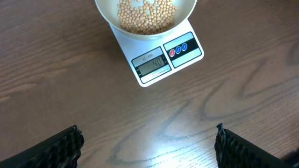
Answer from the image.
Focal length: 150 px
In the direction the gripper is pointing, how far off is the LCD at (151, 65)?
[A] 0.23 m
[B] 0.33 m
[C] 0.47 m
A
